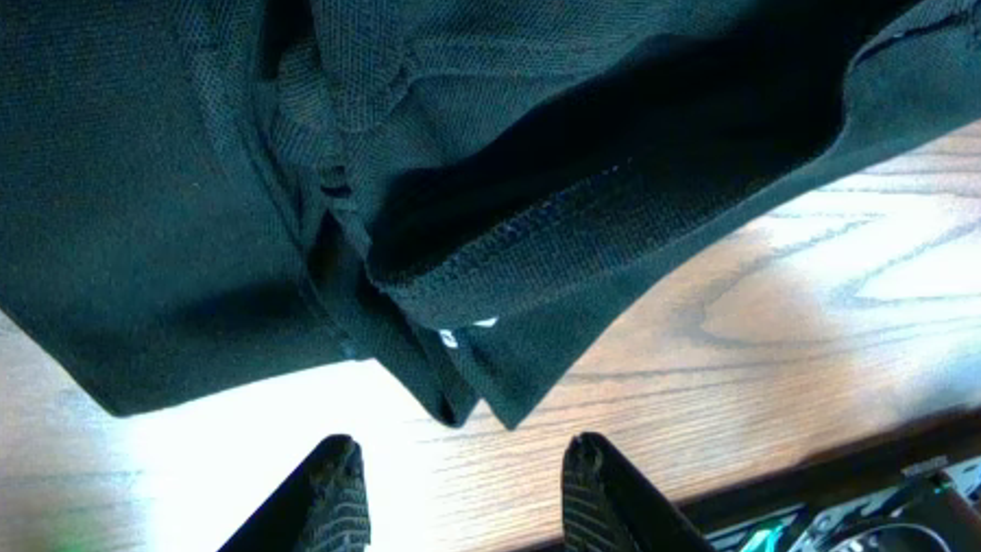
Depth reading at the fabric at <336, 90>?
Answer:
Approximately 5.4 inches
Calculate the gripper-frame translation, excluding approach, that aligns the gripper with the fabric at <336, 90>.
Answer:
Left by 1.0 inches / up by 1.3 inches
